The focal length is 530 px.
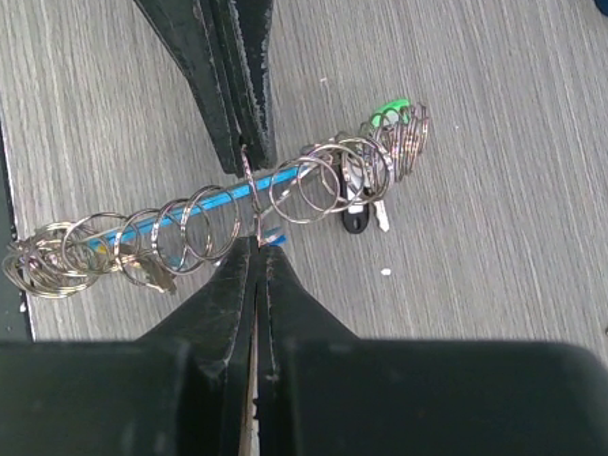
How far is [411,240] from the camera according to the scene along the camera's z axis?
0.308 m

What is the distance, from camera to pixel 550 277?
12.91 inches

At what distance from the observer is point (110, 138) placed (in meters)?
0.270

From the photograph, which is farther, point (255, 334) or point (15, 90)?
point (15, 90)

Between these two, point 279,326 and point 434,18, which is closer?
point 279,326

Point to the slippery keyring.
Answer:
(216, 198)

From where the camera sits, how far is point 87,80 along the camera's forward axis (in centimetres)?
26.7

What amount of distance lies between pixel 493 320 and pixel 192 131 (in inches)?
7.94

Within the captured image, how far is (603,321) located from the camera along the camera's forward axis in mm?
335

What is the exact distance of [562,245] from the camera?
1.084ft

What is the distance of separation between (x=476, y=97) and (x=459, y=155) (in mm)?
38

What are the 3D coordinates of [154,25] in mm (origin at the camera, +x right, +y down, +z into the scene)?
(-34, -46, 115)

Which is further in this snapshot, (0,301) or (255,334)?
(0,301)

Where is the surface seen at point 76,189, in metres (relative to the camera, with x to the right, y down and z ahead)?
(-0.117, -0.020, 0.265)

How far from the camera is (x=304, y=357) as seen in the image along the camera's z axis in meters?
0.037

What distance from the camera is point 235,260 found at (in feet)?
0.410

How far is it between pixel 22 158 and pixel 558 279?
30.9cm

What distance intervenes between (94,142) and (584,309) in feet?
0.977
